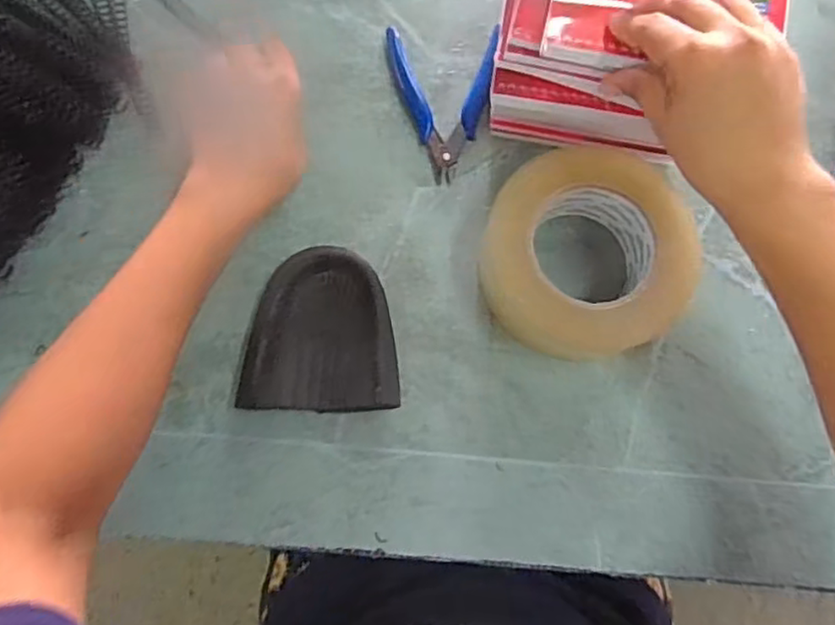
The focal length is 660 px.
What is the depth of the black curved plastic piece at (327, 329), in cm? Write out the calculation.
Edge pixels: (235, 395), (400, 396)
True size across the line of sight: about 10.7 cm
Apparent size = sqrt((400 - 235)^2 + (396 - 395)^2) = 165 px
Depth = focal length * true size / apparent size = 660 * 10.7 / 165 = 42.8 cm
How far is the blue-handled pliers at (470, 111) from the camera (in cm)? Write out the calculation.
Edge pixels: (498, 25), (438, 184)
True size across the line of sight: about 11.9 cm
Apparent size = sqrt((498 - 438)^2 + (184 - 25)^2) = 170 px
Depth = focal length * true size / apparent size = 660 * 11.9 / 170 = 46.2 cm
